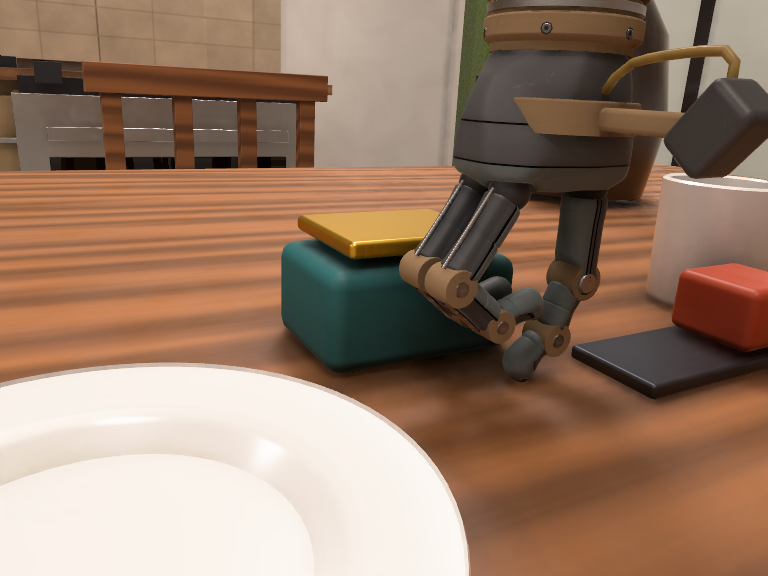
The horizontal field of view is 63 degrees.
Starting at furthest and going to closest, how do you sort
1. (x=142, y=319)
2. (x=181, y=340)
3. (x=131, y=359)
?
(x=142, y=319)
(x=181, y=340)
(x=131, y=359)

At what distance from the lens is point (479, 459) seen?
0.219 m

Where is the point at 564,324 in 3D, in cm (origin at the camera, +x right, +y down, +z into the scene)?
(8.0, 1.6, 27.7)

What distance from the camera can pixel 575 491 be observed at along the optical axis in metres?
0.204

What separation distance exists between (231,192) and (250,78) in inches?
20.62

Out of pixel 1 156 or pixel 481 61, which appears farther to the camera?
pixel 481 61

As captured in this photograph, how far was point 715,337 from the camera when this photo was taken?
0.312 m

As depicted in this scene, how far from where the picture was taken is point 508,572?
16.8cm

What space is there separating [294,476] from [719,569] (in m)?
0.122

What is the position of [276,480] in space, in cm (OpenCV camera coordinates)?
(-3.3, 5.8, 19.0)

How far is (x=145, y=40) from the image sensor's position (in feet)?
8.857

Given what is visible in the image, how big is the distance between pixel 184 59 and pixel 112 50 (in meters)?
0.296

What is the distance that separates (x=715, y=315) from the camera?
311 mm

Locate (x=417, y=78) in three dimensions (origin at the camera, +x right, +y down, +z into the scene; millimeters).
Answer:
(183, -1145, 3422)

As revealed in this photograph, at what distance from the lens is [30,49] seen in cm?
251.4

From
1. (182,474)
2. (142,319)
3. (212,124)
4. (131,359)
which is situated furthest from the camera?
(212,124)

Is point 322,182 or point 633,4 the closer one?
point 633,4

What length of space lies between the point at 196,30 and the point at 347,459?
9.765 feet

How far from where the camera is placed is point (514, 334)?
33.7 cm

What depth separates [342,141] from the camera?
3319mm

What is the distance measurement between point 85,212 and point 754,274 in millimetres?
540

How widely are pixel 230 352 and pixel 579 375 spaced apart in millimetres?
164

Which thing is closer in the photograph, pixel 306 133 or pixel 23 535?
pixel 23 535
